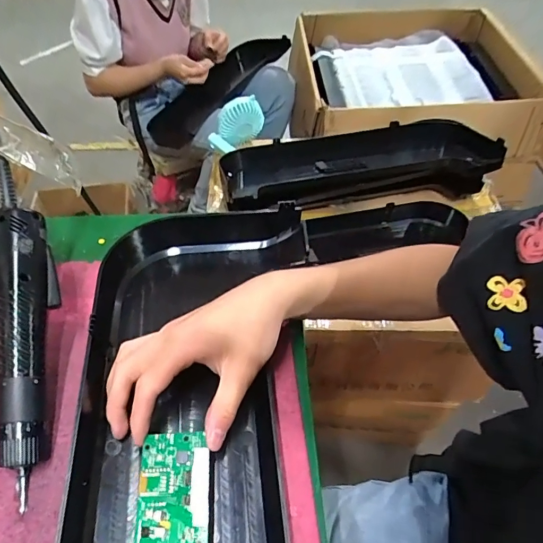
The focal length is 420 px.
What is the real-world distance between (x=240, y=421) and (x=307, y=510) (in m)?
0.078

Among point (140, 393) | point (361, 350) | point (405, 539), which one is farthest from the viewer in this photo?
point (361, 350)

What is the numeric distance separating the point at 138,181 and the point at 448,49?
1.106 m

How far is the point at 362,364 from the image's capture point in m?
0.747

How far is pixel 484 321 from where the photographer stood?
0.356 meters

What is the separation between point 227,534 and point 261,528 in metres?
0.023

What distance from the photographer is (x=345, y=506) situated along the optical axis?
1.473 ft

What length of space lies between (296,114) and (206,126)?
0.842 feet

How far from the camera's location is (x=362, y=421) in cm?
95.3

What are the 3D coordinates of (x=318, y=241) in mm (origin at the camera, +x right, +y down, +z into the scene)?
(86, -52, 830)

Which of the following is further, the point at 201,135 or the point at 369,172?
the point at 201,135

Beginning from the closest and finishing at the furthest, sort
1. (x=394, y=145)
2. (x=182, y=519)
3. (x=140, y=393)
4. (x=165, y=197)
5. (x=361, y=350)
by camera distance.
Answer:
(x=182, y=519)
(x=140, y=393)
(x=361, y=350)
(x=394, y=145)
(x=165, y=197)

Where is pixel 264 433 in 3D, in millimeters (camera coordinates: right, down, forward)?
(-6, 124, 309)

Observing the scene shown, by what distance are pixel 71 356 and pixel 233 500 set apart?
18.2cm

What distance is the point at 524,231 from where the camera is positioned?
329mm

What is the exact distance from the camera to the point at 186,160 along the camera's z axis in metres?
1.437

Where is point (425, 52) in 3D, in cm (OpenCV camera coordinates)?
(44.2, -62.6, 137.8)

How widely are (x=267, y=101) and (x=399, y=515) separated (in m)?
1.213

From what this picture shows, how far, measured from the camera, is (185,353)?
28.3cm

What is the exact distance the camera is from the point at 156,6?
1223 mm

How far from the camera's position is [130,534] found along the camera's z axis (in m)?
0.256

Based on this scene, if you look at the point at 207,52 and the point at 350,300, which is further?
the point at 207,52

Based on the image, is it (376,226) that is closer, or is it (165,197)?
(376,226)
